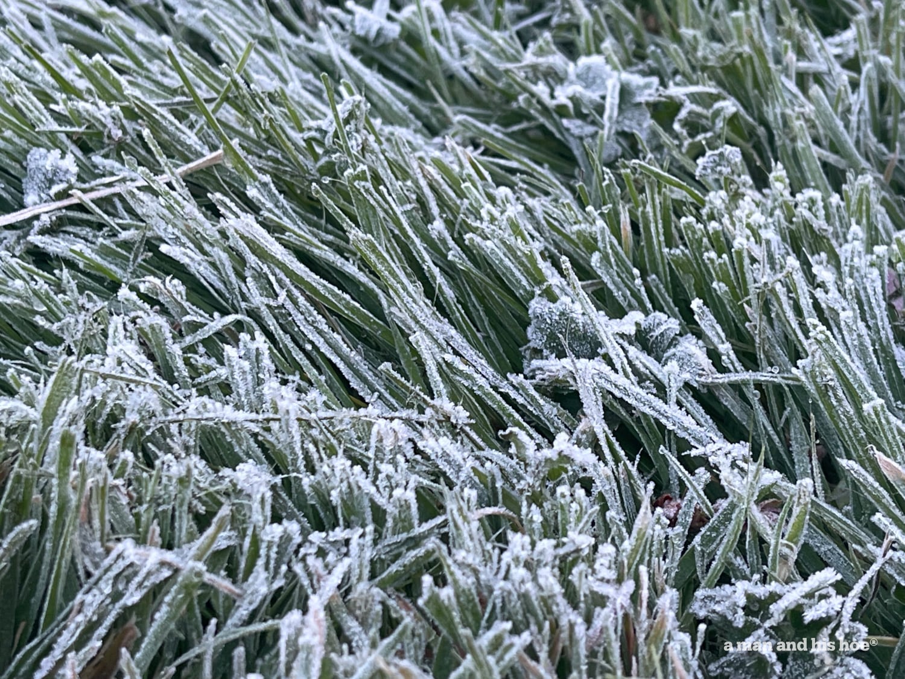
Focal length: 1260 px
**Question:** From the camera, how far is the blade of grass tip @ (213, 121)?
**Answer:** 281 millimetres

